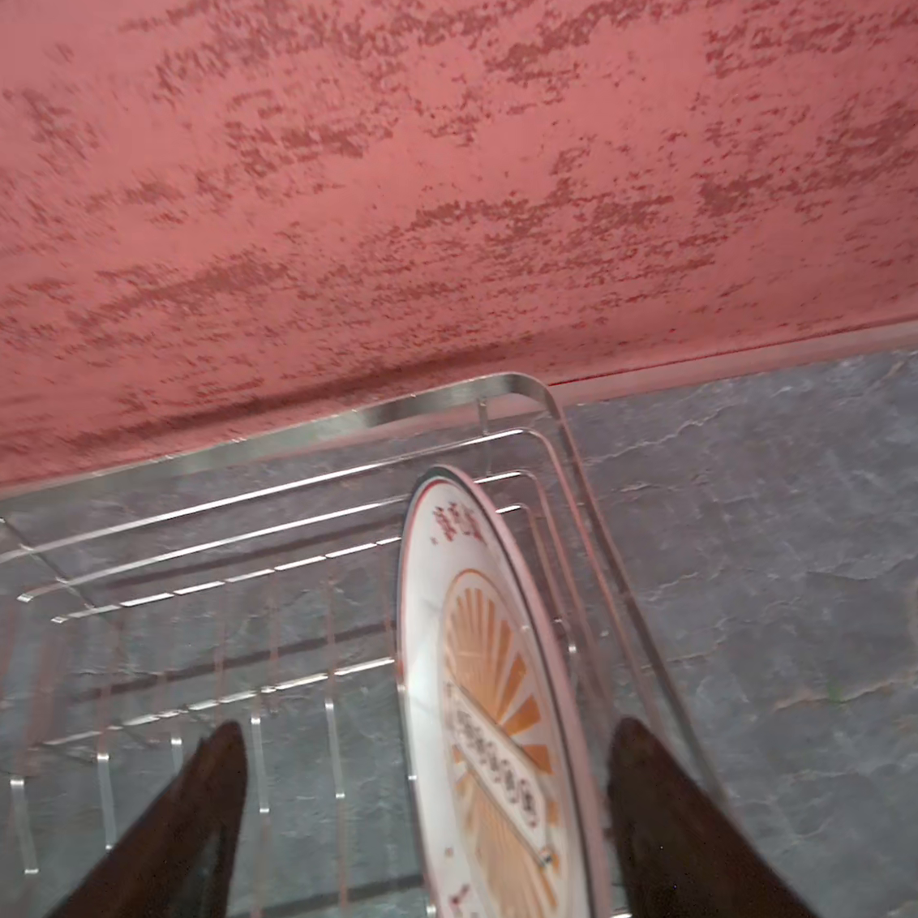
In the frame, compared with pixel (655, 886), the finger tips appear higher.
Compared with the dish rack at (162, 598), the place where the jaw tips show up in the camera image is lower.
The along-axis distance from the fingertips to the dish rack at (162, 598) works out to 20.2 cm.
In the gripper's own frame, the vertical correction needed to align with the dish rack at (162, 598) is 14.4 cm down.
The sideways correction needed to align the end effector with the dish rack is 15.6 cm left.
